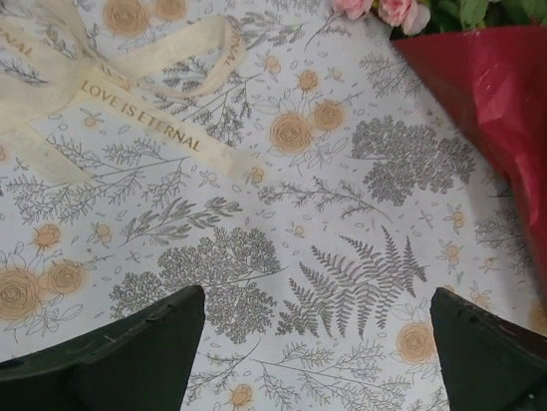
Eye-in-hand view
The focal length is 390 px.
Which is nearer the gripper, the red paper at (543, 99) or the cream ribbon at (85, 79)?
red paper

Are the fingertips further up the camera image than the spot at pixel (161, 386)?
yes

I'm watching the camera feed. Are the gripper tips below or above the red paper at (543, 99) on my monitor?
below

